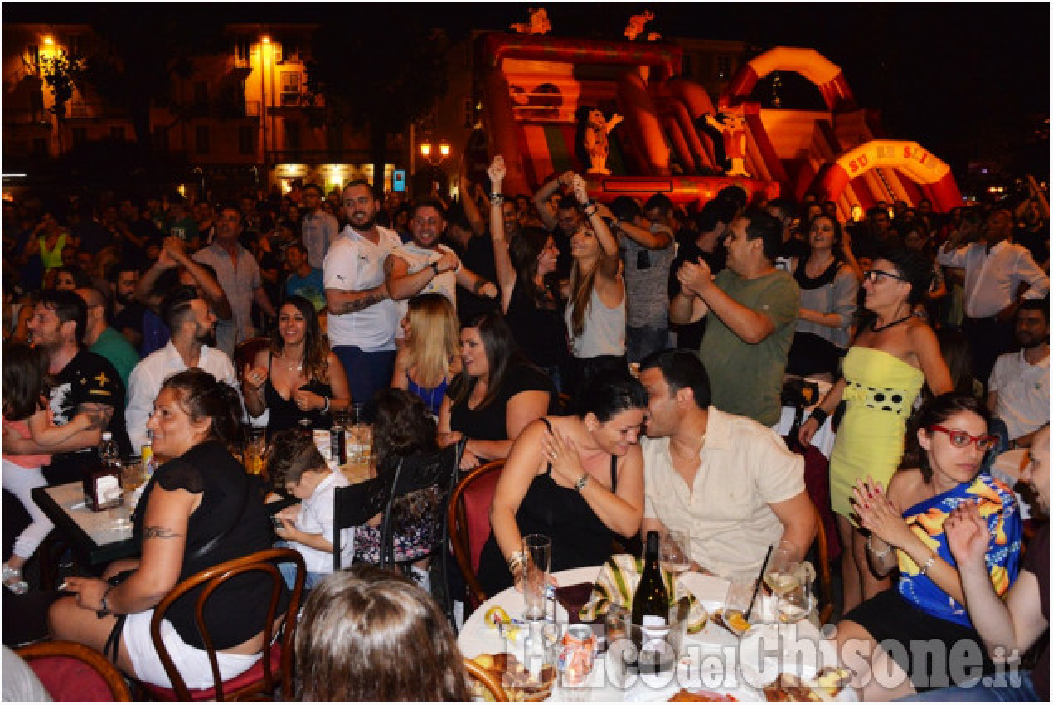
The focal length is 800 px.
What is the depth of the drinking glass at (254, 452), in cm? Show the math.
Endpoints: (256, 429), (252, 474)
Actual size ≈ 21.3 cm
Size in pixels = √((256 - 252)² + (474 - 429)²) = 45 px
Depth = focal length × actual size / size in pixels = 800 × 21.3 / 45 = 378.7 cm
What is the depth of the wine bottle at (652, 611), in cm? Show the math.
Endpoints: (651, 530), (650, 674)
Actual size ≈ 38.1 cm
Size in pixels = √((651 - 650)² + (674 - 530)²) = 144 px
Depth = focal length × actual size / size in pixels = 800 × 38.1 / 144 = 211.7 cm
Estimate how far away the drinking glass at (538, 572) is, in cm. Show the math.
Endpoints: (537, 534), (537, 621)
Actual size ≈ 23.8 cm
Size in pixels = 621 - 534 = 87 px
Depth = focal length × actual size / size in pixels = 800 × 23.8 / 87 = 218.9 cm
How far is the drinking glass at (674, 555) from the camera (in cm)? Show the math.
Endpoints: (672, 531), (677, 574)
Actual size ≈ 12.1 cm
Size in pixels = √((677 - 672)² + (574 - 531)²) = 43 px
Depth = focal length × actual size / size in pixels = 800 × 12.1 / 43 = 225.1 cm
